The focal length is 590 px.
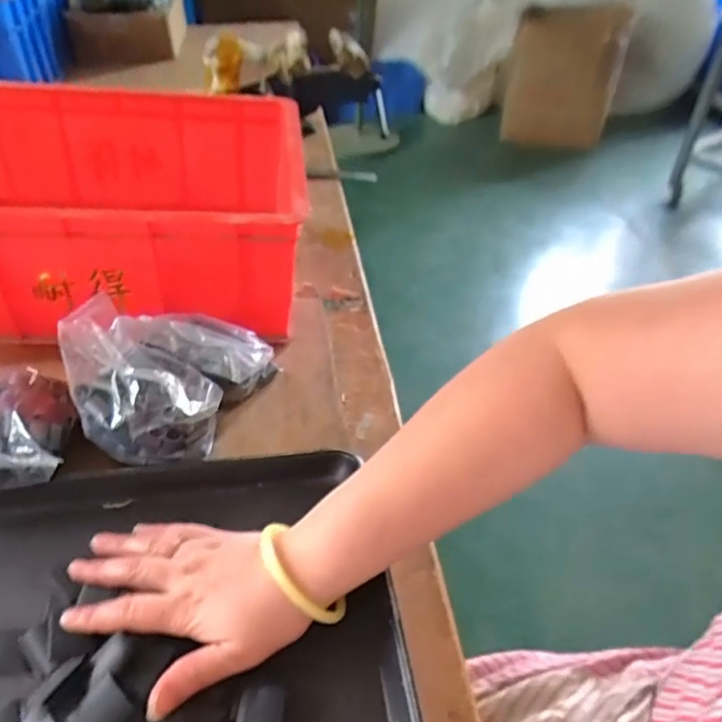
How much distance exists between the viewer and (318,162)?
963 millimetres

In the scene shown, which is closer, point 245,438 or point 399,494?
point 399,494

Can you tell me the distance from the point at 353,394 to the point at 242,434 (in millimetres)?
116

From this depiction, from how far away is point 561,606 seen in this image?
3.854ft

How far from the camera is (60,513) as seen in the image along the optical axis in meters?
0.43

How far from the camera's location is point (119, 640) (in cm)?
33.9

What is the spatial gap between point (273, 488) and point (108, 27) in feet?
4.56

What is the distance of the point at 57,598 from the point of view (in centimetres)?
37.0

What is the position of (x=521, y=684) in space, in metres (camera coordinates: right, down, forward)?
(0.122, 0.250, 0.454)

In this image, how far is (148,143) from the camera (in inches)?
27.73

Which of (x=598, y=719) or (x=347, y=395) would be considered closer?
(x=598, y=719)

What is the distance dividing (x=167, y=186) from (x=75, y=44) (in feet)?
3.11

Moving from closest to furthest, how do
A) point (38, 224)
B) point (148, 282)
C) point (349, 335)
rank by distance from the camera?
point (38, 224) < point (148, 282) < point (349, 335)

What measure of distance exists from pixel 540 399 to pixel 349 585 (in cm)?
15.8

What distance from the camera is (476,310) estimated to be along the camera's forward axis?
2.28 m

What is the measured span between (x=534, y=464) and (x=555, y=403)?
0.139ft

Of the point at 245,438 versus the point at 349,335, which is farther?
the point at 349,335

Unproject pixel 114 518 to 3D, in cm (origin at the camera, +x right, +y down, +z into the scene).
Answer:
(-18.6, 11.8, 42.9)

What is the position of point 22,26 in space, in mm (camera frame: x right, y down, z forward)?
(-645, -632, 1106)

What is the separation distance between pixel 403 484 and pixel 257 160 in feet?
1.76

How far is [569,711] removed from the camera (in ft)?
1.40

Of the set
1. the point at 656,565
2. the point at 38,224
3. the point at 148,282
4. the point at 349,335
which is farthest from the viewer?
the point at 656,565

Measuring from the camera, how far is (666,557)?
1.15 m
